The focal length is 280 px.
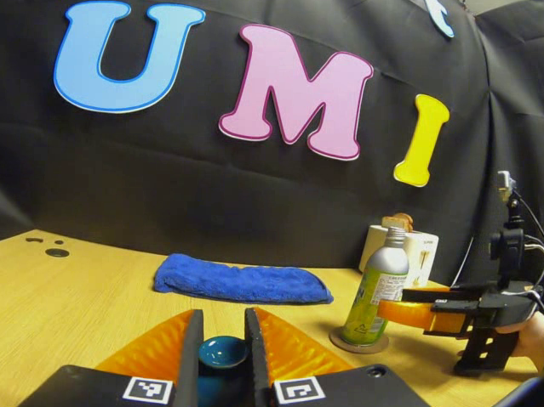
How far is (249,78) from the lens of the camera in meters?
0.54

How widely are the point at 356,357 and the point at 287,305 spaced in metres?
0.20

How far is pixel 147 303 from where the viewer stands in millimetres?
377

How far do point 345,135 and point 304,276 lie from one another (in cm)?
39.5

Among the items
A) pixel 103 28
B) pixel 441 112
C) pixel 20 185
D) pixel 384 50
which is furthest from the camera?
pixel 441 112

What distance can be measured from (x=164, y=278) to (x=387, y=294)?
365mm

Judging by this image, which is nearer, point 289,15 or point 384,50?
point 289,15

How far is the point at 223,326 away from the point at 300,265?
41.0cm

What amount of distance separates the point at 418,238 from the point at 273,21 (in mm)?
690

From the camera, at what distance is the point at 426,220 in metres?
0.79

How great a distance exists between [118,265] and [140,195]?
0.611 ft

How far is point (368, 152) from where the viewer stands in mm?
687

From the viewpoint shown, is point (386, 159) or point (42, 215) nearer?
point (42, 215)

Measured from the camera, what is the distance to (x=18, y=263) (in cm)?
32.7

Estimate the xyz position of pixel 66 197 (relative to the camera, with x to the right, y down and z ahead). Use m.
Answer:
(-0.467, -0.010, 0.498)

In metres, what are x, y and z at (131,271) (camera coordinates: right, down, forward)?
(-0.284, 0.166, 0.495)

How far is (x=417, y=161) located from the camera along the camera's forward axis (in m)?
0.73

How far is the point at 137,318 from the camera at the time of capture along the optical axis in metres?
0.32

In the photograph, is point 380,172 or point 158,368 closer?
point 158,368

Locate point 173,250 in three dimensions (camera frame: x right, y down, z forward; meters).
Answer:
(-0.235, 0.132, 0.619)

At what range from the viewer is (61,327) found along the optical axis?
223 millimetres

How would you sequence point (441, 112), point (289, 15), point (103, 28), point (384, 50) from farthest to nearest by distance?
point (441, 112) > point (384, 50) > point (289, 15) > point (103, 28)

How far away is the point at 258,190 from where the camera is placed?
2.063 ft
